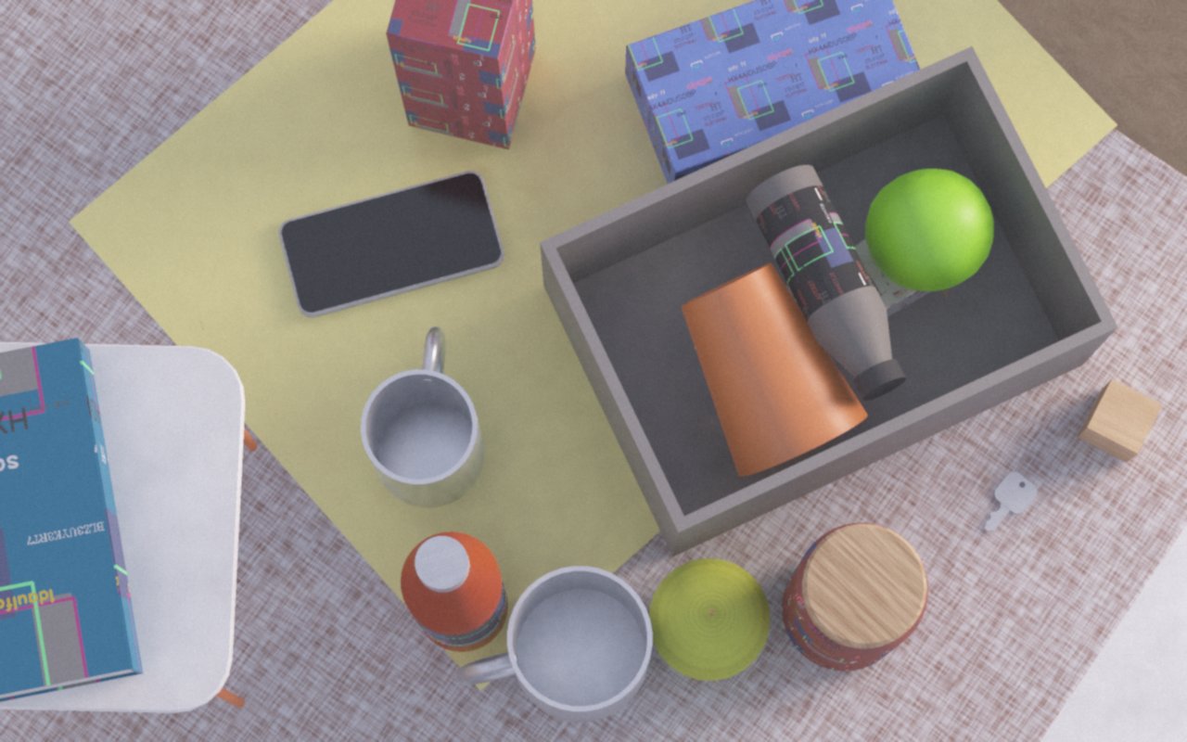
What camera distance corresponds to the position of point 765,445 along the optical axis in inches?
63.87

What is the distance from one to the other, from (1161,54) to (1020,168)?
0.64 m

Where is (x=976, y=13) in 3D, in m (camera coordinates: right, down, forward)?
(0.260, -0.243, 1.782)

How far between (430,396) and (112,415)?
0.26 meters

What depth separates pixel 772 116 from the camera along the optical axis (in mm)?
1704

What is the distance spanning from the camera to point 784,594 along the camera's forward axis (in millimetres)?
1681

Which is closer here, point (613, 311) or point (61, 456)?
point (61, 456)

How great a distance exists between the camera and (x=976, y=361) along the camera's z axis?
5.683ft

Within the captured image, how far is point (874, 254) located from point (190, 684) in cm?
51.0

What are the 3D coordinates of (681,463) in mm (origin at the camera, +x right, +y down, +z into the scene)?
(57, 60, 1719)

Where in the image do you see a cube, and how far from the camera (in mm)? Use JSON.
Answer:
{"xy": [1119, 420], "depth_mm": 1692}

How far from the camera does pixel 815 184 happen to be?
1646mm

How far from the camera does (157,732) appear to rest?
1.69 m

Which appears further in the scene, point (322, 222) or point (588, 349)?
point (322, 222)

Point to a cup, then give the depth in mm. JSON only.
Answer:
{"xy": [767, 372], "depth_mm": 1619}

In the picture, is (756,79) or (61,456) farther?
(756,79)

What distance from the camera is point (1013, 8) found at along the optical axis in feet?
7.70

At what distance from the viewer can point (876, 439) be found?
1.60 metres

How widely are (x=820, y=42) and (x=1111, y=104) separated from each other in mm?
756
